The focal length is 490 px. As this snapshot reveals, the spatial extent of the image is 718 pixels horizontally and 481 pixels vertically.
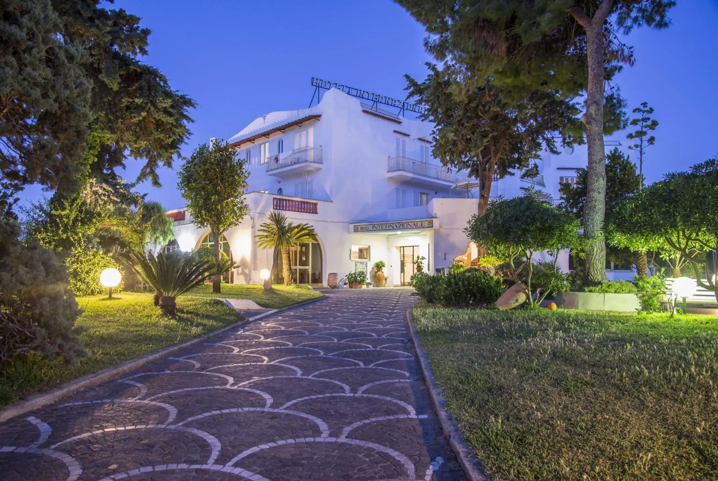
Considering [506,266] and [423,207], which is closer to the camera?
[506,266]

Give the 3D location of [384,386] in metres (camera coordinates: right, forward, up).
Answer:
(0.27, 5.16, -1.55)

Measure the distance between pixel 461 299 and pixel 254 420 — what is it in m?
9.09

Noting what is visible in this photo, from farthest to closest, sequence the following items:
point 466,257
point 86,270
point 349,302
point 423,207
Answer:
1. point 423,207
2. point 466,257
3. point 349,302
4. point 86,270

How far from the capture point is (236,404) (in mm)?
4453

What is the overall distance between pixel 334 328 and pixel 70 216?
23.7ft

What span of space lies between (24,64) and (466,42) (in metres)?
11.6

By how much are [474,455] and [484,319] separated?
6.35 meters

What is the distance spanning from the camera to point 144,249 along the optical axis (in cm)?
1994

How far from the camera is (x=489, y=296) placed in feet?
40.0

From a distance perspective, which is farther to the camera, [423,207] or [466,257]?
[423,207]

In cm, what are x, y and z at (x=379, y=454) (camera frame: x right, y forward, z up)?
(14, 331, -146)

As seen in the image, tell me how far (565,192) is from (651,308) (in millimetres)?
16586

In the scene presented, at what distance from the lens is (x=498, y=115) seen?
1833 cm

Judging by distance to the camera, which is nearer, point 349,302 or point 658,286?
point 658,286

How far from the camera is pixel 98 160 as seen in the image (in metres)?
9.72

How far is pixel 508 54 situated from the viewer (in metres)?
14.1

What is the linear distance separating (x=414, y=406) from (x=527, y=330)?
12.3 ft

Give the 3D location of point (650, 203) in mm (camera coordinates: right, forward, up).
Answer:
(5305, 8844, 669)

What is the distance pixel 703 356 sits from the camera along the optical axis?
486cm

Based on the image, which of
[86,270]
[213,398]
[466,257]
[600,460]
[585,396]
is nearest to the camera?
[600,460]

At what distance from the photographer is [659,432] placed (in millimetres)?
3104

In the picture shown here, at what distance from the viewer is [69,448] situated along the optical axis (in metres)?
3.40
